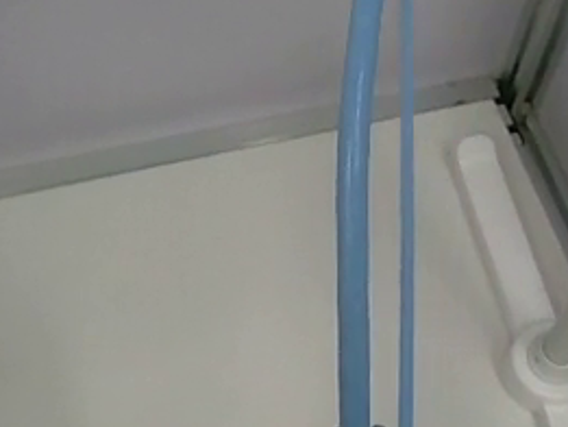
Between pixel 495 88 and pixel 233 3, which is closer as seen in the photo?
pixel 233 3

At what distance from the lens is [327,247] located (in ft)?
2.01

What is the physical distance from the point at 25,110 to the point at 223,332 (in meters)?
0.20

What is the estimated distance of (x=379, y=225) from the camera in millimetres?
622

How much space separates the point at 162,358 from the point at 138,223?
0.11 m

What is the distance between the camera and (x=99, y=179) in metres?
0.64

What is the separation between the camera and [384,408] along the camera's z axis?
0.55 m

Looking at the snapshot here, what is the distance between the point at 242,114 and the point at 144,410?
23.8 centimetres

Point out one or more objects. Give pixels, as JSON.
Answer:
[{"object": "hanger", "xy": [360, 232]}]

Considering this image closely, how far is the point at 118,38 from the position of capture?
0.58 m

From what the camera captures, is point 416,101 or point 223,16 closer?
point 223,16

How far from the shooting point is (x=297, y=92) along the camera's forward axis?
662mm

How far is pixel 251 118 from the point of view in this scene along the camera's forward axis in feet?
2.19

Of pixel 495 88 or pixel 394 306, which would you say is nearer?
pixel 394 306

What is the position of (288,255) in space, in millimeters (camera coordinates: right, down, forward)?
(4, 31, 610)

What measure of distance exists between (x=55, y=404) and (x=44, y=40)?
0.744 feet

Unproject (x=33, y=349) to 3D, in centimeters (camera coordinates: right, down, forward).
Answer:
(-16.2, 9.0, 57.0)

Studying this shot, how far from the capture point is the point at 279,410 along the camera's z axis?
21.58 inches
